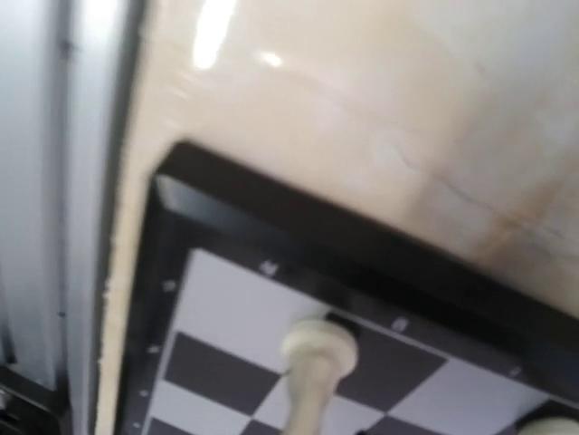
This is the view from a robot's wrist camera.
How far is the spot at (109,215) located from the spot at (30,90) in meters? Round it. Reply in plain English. About 0.04 m.
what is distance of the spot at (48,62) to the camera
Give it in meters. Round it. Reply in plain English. Looks like 0.10 m.
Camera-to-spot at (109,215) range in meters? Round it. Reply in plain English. Its depth is about 0.13 m.
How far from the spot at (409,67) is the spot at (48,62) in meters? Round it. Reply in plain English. It comes to 0.08 m.
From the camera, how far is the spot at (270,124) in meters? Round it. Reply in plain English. It's 0.09 m away.
